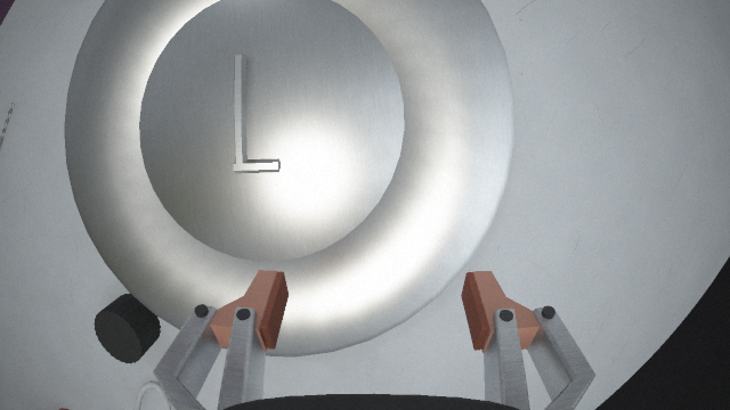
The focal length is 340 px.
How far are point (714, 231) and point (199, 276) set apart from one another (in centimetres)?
41.4

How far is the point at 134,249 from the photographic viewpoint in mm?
172

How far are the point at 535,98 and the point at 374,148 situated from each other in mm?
98

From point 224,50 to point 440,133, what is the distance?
0.123 meters

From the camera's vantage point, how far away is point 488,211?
16.7cm

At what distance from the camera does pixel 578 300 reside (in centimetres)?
19.9

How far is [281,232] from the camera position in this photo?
180 millimetres

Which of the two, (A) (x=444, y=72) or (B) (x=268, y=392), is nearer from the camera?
(A) (x=444, y=72)

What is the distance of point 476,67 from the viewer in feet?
0.510

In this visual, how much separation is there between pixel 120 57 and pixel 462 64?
0.629 ft

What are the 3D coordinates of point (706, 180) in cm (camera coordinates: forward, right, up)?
(18.5, 28.6, 2.1)

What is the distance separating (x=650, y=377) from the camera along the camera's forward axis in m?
0.319

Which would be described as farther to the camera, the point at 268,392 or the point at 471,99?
the point at 268,392

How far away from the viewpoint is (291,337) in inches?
7.12

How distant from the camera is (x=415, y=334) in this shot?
0.652ft

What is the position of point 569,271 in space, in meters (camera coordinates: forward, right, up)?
(0.194, 0.134, -0.044)
